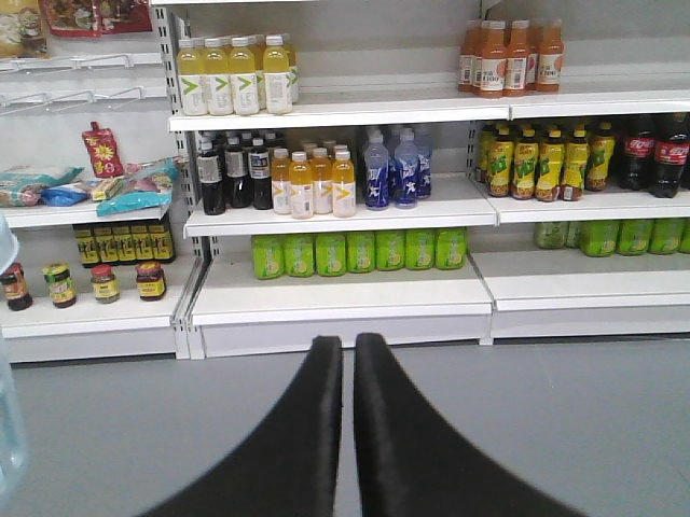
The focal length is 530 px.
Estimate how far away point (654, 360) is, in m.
1.567
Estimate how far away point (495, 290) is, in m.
1.639
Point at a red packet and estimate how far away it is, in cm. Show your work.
Position in the image: (101, 145)
Opposite edges: (90, 154), (115, 145)
Span in pixels = sqrt((115 - 90)**2 + (154 - 145)**2) = 27 px
Physical span ~ 8.2 cm
Depth = focal length * physical span / span in pixels = 530 * 8.2 / 27 = 161.0 cm
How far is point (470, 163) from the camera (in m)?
1.794
